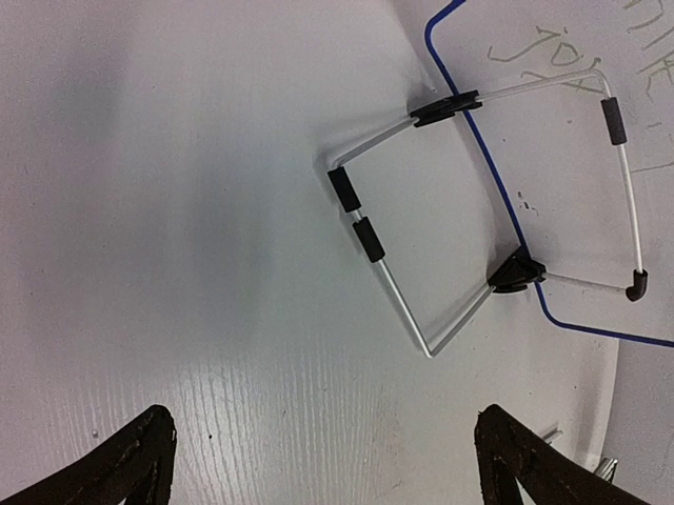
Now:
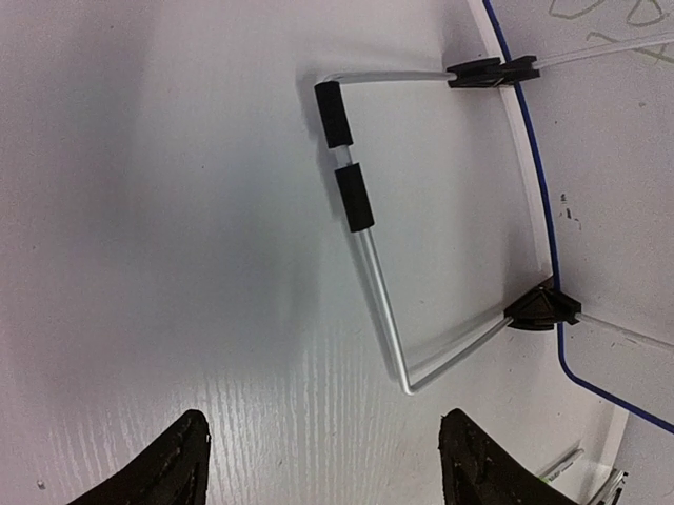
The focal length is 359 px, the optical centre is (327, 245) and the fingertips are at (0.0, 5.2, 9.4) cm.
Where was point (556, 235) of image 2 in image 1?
[517, 218]
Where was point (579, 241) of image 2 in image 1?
[538, 223]
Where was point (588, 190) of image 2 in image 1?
[538, 187]
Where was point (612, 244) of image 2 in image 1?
[564, 222]
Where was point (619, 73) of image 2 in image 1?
[549, 100]
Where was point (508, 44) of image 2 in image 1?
[455, 83]
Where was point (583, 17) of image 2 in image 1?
[516, 60]
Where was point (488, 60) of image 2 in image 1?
[440, 102]
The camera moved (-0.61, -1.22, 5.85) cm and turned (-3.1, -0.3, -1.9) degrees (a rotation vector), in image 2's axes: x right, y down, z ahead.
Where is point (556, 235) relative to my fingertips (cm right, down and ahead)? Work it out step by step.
In image 1: (517, 218)
Lens distortion: too large to triangulate
Depth ≈ 19.8 cm
Right of the camera ≈ 14.7 cm
Down from the camera ≈ -0.7 cm
From the fingertips = (right, down, depth) − fingertips = (14.7, -0.7, 19.8) − (0.0, 5.2, 9.4) = (14.7, -5.9, 10.4) cm
Between the fingers? no
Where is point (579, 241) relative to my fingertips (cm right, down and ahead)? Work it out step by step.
In image 1: (538, 223)
Lens distortion: too large to triangulate
Depth ≈ 18.0 cm
Right of the camera ≈ 15.2 cm
Down from the camera ≈ -0.3 cm
From the fingertips = (right, down, depth) − fingertips = (15.2, -0.3, 18.0) − (0.0, 5.2, 9.4) = (15.2, -5.5, 8.6) cm
Between the fingers? no
